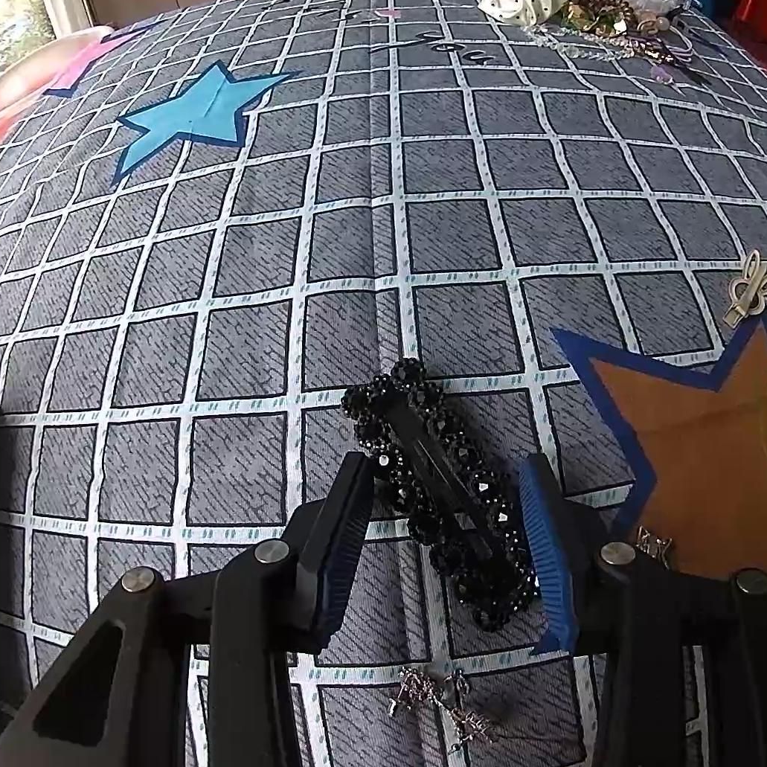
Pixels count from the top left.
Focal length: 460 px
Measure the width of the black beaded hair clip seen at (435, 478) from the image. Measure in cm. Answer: 2.7 centimeters
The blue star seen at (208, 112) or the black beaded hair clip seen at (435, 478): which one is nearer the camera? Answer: The black beaded hair clip
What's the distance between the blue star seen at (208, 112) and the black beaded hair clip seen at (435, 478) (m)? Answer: 0.250 meters
